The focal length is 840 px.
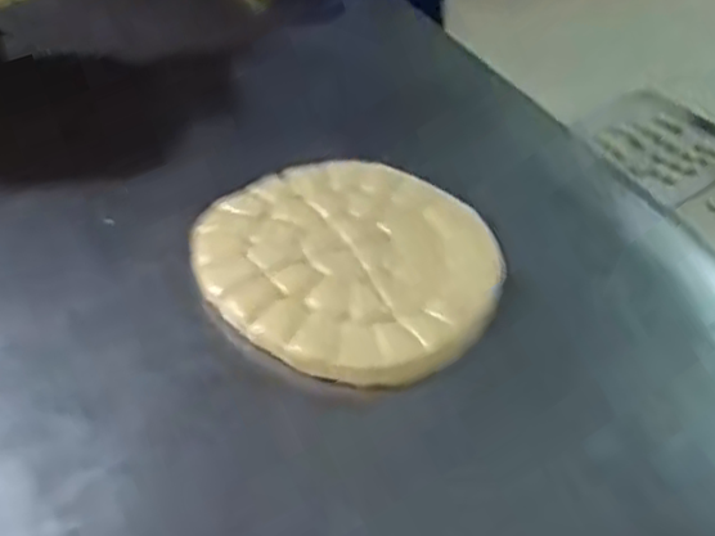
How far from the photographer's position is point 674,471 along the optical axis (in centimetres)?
78.9

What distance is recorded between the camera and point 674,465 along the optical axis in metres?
0.793

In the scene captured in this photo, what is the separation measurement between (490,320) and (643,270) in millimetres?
203

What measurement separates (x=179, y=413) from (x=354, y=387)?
0.507 feet

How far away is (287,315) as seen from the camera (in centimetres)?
78.5

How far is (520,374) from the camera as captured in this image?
80.6 cm

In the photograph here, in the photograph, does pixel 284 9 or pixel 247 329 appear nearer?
pixel 247 329

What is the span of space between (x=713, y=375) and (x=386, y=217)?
37.6cm

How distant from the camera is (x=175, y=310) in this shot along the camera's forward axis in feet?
2.631

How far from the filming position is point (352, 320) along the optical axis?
0.795m

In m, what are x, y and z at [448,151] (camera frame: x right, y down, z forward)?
(0.110, -0.142, 1.024)

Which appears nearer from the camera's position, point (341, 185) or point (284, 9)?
point (341, 185)

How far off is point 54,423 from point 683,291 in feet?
2.097

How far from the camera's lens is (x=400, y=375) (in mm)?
774

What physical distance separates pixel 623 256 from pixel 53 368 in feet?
1.959

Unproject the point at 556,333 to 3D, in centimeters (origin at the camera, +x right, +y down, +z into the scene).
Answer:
(20.2, 6.7, 86.1)

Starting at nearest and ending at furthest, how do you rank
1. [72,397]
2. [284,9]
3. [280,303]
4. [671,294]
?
[72,397], [280,303], [671,294], [284,9]

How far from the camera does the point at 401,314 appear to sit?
811 millimetres

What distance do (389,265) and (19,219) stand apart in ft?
1.268

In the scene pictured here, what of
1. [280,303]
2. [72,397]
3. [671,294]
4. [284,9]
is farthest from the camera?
[284,9]

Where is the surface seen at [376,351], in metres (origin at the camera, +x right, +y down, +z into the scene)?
(0.017, 0.077, 0.778)

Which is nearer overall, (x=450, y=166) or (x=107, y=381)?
(x=107, y=381)

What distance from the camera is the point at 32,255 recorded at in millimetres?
829
